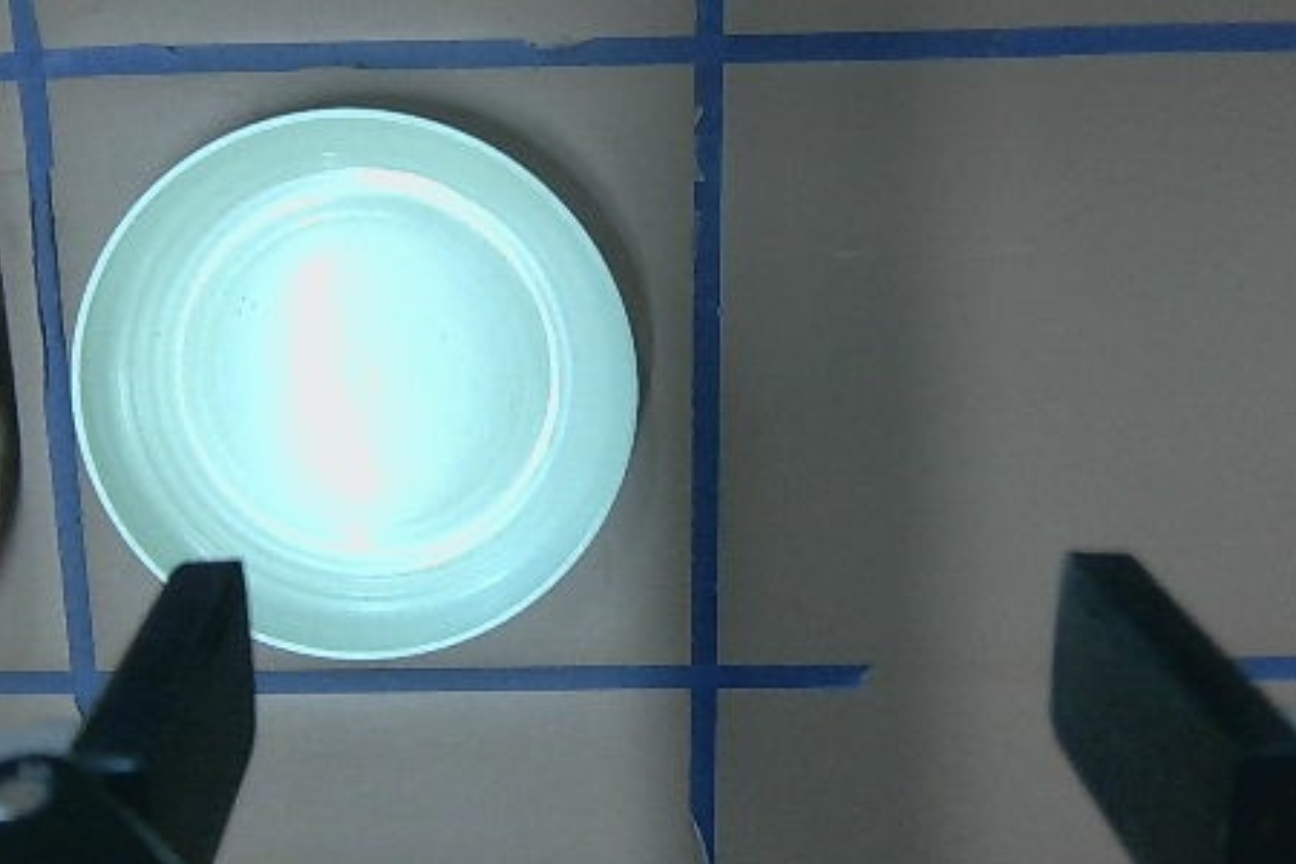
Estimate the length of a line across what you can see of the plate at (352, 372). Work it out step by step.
Actual span ~ 19.7 cm
Edges: (116, 234), (598, 528)
Apparent span = sqrt((598 - 116)**2 + (528 - 234)**2) = 565 px
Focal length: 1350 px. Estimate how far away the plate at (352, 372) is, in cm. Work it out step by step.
Distance from the camera = focal length * actual span / apparent span = 1350 * 19.7 / 565 = 47.1 cm
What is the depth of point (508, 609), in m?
0.487
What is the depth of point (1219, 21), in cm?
46.4
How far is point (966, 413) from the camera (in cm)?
49.3
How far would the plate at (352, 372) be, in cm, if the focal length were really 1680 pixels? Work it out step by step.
Distance from the camera = focal length * actual span / apparent span = 1680 * 19.7 / 565 = 58.6 cm
